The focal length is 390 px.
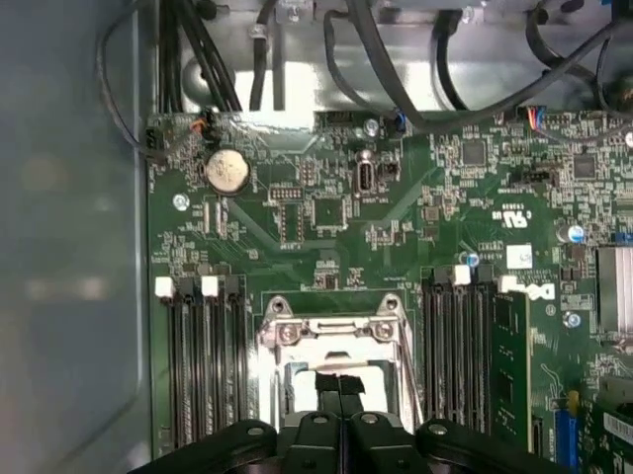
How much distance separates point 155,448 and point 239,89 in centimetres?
19.0

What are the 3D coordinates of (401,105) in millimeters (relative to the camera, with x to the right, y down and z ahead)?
(36, -57, 162)

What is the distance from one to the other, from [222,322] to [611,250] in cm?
19.5

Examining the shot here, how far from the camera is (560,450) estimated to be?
0.196 meters

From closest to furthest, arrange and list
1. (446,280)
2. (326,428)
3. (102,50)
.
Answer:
(326,428)
(102,50)
(446,280)

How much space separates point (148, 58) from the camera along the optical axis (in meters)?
0.199

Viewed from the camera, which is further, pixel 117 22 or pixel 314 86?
pixel 314 86

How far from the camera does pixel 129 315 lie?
0.175 meters

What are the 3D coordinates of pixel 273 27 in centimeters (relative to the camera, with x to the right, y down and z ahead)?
(-2.2, -11.6, 20.9)

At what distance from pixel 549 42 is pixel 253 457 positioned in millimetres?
251

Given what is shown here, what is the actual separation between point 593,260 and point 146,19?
0.260m

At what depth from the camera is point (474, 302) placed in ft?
0.632

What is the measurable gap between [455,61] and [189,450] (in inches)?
8.61

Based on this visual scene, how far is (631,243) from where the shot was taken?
19.6cm

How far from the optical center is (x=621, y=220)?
0.659 ft

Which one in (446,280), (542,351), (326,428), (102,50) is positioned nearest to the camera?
(326,428)

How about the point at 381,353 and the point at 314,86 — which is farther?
the point at 314,86

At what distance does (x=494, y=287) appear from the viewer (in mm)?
189

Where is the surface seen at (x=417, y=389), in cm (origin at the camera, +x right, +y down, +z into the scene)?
(5.2, 7.4, 19.5)

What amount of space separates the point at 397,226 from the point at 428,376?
7.6 centimetres

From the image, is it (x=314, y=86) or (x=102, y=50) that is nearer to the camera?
(x=102, y=50)

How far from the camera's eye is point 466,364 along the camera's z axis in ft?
0.636

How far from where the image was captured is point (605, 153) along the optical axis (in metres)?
0.201
